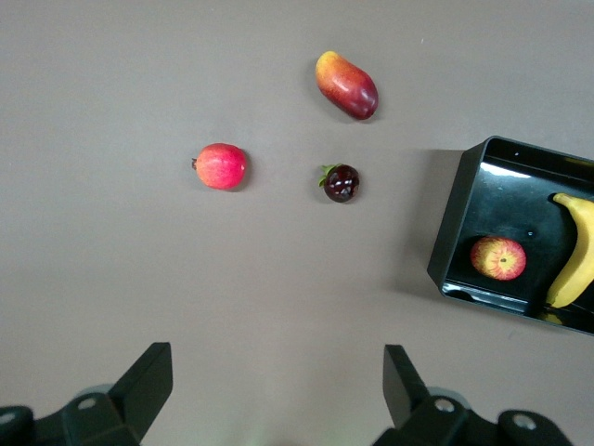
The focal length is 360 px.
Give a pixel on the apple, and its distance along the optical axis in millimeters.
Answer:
(497,258), 555 millimeters

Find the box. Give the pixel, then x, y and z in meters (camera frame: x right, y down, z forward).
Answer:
(453, 232), at (0.229, 0.009, 0.536)

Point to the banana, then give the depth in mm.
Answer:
(572, 260), 595 mm

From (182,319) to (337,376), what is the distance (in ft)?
1.001

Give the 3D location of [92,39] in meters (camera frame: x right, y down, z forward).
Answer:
(-0.356, -0.321, 0.611)

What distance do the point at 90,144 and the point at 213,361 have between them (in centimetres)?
45.1

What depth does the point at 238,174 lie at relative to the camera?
22.82 inches

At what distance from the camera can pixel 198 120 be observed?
2.025 ft

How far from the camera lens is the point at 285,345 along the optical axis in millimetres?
659

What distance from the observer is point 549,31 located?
22.47 inches

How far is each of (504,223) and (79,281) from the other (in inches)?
30.33

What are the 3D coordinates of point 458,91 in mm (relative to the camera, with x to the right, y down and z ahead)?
(261, -223, 589)

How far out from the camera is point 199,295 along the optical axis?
0.656 m

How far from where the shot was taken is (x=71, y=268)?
0.664 metres

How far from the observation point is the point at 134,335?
67.3 centimetres

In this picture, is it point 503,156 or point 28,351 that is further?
point 28,351

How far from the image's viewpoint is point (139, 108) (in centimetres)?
62.0

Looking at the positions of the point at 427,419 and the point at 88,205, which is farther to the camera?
the point at 88,205

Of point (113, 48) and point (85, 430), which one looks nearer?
point (85, 430)
